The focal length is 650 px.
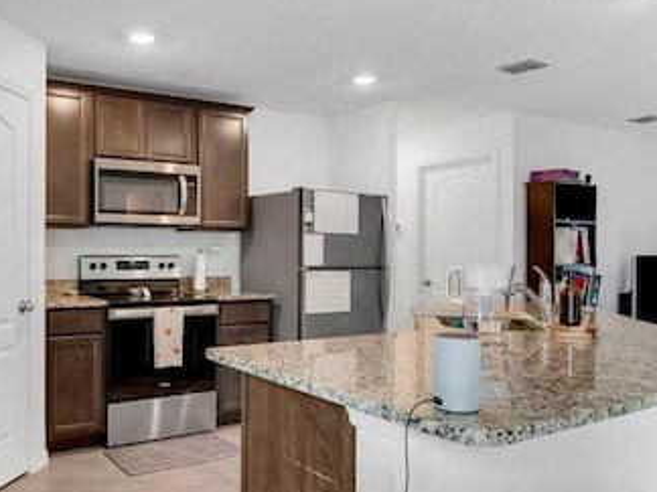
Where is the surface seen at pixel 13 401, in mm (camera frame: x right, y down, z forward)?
(-1631, 813, 3140)

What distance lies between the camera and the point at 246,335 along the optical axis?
14.7 ft

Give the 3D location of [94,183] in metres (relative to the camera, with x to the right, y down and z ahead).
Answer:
(-1.51, -0.40, 3.96)

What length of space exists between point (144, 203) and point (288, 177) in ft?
5.01

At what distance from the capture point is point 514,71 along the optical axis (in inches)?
172

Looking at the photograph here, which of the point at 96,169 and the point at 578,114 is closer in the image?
the point at 96,169

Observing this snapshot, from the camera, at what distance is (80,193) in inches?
154

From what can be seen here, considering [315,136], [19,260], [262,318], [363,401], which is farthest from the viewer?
[315,136]

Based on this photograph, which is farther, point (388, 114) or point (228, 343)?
point (388, 114)

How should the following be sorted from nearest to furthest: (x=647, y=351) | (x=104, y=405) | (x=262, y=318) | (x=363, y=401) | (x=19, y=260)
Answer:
1. (x=363, y=401)
2. (x=647, y=351)
3. (x=19, y=260)
4. (x=104, y=405)
5. (x=262, y=318)

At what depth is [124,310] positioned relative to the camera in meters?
3.84

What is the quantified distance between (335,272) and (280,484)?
8.99 ft

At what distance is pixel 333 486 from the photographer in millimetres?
1843

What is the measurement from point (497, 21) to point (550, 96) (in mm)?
1856

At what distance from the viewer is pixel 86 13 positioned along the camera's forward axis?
301cm

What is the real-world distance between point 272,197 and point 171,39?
5.19 feet

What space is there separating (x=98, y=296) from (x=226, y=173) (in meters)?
1.31

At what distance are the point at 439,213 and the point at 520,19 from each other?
2869 millimetres

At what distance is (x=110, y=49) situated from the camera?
3.56 meters

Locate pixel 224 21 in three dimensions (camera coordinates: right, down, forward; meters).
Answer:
(-0.54, -1.14, 3.22)

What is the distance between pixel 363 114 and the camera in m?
5.33

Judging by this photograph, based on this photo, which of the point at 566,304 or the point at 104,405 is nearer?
the point at 566,304

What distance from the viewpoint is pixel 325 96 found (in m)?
4.88
